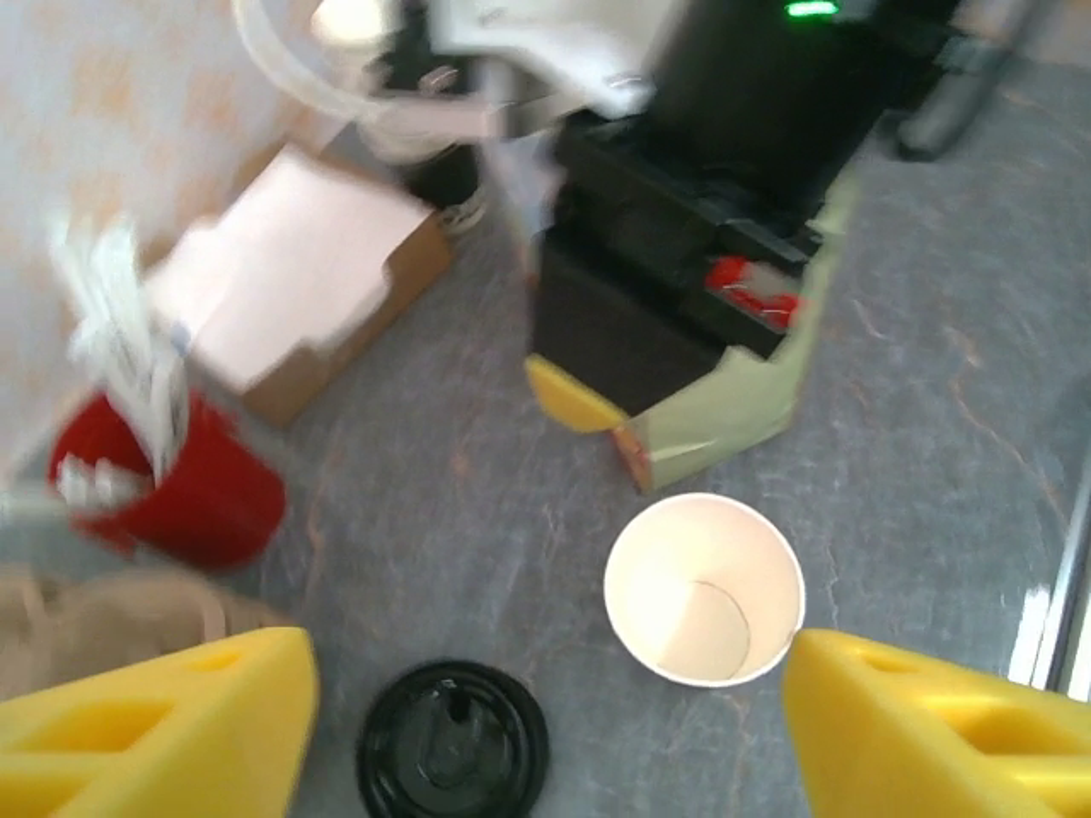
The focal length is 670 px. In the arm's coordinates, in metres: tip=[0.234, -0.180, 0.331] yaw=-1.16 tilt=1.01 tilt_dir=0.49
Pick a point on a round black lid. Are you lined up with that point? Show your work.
Round black lid: pixel (452, 745)
Spot straight below the gripper: (634, 782)
Gap right in the image ~ -0.089 m
Gap up in the image ~ 0.015 m
Image right, in the arm's axes = (cos(yaw), sin(yaw)) = (cos(-1.16), sin(-1.16)) = (0.399, -0.917)
Image up, in the arm's axes = (-sin(yaw), cos(yaw)) = (0.917, 0.399)
Move = gap right * image right + gap up * image up = -0.089 * (0.399, -0.917) + 0.015 * (0.917, 0.399) = (-0.022, 0.088) m
New position = tip + move = (0.234, -0.180) + (-0.022, 0.088) = (0.212, -0.092) m
Distance to move = sqrt((-0.022)**2 + 0.088**2) = 0.091 m
Lined up (within 0.02 m)? 0.091 >= 0.02, so no
